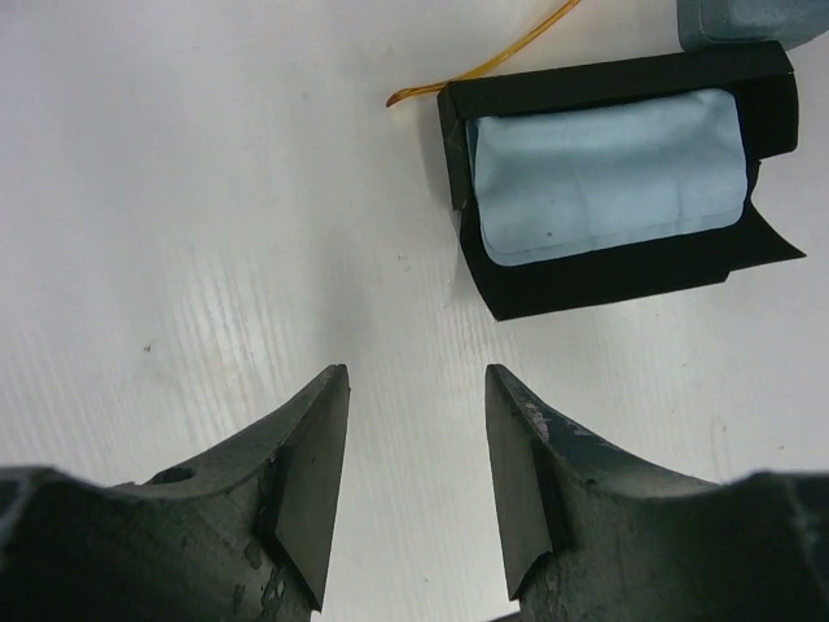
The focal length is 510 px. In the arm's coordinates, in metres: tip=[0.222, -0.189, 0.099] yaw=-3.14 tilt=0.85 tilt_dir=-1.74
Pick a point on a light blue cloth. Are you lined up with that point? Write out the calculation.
Light blue cloth: pixel (567, 184)
Spot straight below the gripper: (381, 343)
Gap right in the image ≈ 0.085 m
Gap up in the image ≈ 0.073 m
Image right, in the arm's axes = (cos(yaw), sin(yaw)) = (cos(-3.14), sin(-3.14)) = (-1.000, -0.002)
Image up, in the arm's axes = (-sin(yaw), cos(yaw)) = (0.002, -1.000)
Move = gap right × image right + gap up × image up = 0.085 × (-1.000, -0.002) + 0.073 × (0.002, -1.000) = (-0.085, -0.073) m
Goal = tip + move = (0.222, -0.189) + (-0.085, -0.073) = (0.137, -0.262) m
Distance to move = √((-0.085)² + (-0.073)²) = 0.112 m
Lined up (within 0.02 m)? 0.112 ≥ 0.02, so no
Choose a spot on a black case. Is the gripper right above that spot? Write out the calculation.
Black case: pixel (755, 71)
Spot straight below the gripper: (381, 343)
Gap right in the image ≈ 0.168 m
Gap up in the image ≈ 0.123 m
Image right, in the arm's axes = (cos(yaw), sin(yaw)) = (cos(-3.14), sin(-3.14)) = (-1.000, -0.002)
Image up, in the arm's axes = (-sin(yaw), cos(yaw)) = (0.002, -1.000)
Move = gap right × image right + gap up × image up = 0.168 × (-1.000, -0.002) + 0.123 × (0.002, -1.000) = (-0.168, -0.123) m
Goal = tip + move = (0.222, -0.189) + (-0.168, -0.123) = (0.054, -0.312) m
Distance to move = √((-0.168)² + (-0.123)²) = 0.208 m
Lined up (within 0.02 m)? 0.208 ≥ 0.02, so no
